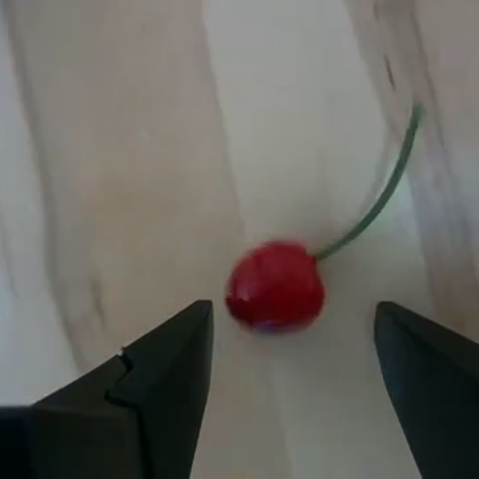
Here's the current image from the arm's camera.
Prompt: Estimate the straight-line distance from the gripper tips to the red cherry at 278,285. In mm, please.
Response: That's about 15 mm.

